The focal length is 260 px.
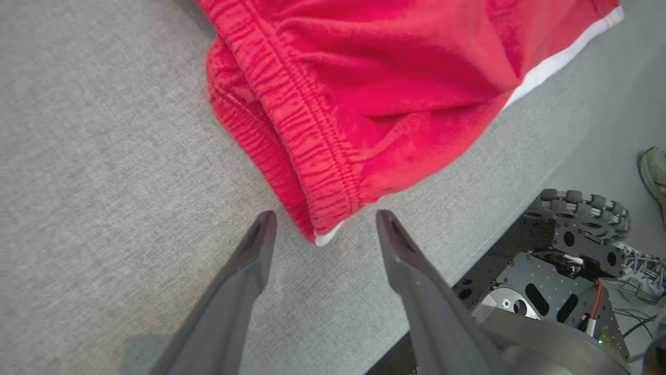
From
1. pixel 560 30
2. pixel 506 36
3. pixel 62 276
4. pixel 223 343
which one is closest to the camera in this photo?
pixel 223 343

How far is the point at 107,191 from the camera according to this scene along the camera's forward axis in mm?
112

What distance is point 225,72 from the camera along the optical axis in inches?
4.57

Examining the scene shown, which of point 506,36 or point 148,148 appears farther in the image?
point 506,36

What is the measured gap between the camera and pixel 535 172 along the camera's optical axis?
18.1 centimetres

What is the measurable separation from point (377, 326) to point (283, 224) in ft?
0.258

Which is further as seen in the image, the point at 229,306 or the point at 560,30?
the point at 560,30

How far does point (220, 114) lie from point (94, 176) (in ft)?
0.204

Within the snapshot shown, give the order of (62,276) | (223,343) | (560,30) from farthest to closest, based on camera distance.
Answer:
(560,30)
(62,276)
(223,343)

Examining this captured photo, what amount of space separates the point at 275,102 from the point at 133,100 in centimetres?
7.0

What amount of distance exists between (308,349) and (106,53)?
179mm

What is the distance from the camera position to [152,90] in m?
0.120

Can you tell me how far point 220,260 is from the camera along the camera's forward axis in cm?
12.3

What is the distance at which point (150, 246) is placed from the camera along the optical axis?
0.115m

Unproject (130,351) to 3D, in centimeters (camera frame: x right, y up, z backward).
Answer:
(-9.1, -6.9, -11.0)

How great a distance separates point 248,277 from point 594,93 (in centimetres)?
30.6

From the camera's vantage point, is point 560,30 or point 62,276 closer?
point 62,276

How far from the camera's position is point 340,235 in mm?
141

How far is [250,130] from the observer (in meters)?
0.125

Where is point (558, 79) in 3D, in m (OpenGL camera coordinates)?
(0.180, 0.097, -0.196)

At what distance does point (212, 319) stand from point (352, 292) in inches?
3.68

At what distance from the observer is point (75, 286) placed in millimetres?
106

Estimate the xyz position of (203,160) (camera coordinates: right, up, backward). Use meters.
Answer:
(-0.063, 0.019, -0.123)
